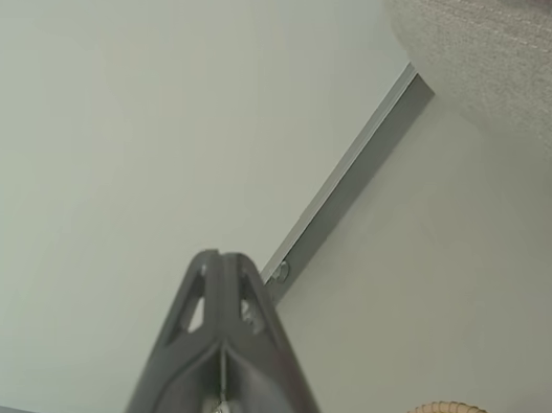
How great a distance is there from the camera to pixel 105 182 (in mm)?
655

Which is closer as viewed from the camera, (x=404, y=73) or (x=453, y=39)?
(x=453, y=39)

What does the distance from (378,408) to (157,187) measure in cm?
39.6

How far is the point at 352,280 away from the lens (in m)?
0.753

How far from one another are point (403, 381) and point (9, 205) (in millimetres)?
538

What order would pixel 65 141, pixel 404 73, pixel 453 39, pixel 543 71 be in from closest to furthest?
pixel 543 71, pixel 453 39, pixel 65 141, pixel 404 73

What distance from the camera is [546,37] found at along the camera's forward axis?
0.746 feet

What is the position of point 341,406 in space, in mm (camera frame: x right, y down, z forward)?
(86, 265, 686)

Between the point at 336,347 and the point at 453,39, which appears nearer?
the point at 453,39

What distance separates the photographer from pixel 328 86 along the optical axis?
2.236 feet

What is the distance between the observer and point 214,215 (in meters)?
0.732

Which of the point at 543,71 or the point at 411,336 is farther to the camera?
the point at 411,336

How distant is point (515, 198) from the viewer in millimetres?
594

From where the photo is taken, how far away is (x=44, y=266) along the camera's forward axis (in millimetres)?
691

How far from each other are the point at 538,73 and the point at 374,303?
50.2 centimetres

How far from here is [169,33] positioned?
1.931ft

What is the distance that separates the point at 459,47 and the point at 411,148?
1.547ft

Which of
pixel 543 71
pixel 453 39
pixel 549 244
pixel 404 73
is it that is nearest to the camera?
pixel 543 71

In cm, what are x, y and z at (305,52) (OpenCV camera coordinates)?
(3.4, -19.0, 65.0)

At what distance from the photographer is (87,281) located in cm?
72.5

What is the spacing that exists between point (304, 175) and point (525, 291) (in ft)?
1.031

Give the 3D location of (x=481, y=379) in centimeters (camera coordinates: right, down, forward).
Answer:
(20.8, 17.7, 54.8)

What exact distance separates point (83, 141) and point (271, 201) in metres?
0.277
